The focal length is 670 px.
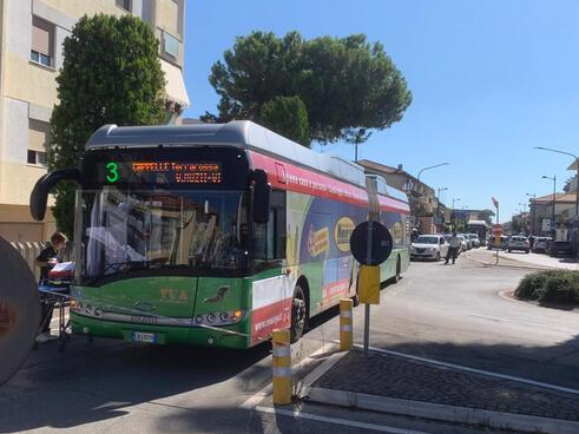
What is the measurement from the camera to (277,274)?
913 cm

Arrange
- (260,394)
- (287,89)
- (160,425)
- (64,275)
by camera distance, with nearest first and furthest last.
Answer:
(160,425), (260,394), (64,275), (287,89)

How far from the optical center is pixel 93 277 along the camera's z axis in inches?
325

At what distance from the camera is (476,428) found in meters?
6.41

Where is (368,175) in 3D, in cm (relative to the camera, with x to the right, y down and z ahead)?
(203, -108, 1755)

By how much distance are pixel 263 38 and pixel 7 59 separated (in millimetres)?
21874

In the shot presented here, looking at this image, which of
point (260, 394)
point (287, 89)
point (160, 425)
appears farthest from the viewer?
point (287, 89)

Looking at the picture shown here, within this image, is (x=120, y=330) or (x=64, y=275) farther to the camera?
(x=64, y=275)

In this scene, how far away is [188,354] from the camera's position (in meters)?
9.56

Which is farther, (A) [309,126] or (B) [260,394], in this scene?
(A) [309,126]

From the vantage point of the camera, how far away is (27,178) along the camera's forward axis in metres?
18.8

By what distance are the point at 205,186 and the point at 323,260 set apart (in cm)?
423

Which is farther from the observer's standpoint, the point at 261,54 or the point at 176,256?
the point at 261,54

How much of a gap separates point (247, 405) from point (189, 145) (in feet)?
10.6

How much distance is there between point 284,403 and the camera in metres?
6.92

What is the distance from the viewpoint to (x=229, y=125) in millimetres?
8486

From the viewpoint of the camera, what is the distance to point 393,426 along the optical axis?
6329mm

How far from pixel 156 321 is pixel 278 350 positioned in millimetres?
1934

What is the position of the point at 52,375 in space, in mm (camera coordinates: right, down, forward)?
(-2908, 1946, 8066)

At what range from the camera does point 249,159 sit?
816 cm

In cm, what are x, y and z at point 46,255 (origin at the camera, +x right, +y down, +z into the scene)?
(-395, 62, 1072)

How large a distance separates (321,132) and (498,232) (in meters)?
16.0

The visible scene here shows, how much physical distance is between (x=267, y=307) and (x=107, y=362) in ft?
7.56
